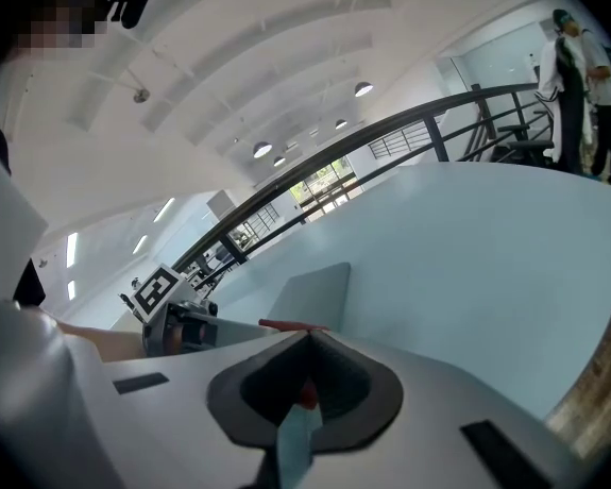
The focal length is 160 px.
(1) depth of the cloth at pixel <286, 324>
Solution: roughly 0.147 meters
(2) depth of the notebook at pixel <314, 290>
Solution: roughly 0.276 meters
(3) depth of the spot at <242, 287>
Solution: roughly 0.533 meters
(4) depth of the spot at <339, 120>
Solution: roughly 5.214 meters
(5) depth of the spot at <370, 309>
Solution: roughly 0.183 meters
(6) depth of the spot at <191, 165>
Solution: roughly 3.249 meters
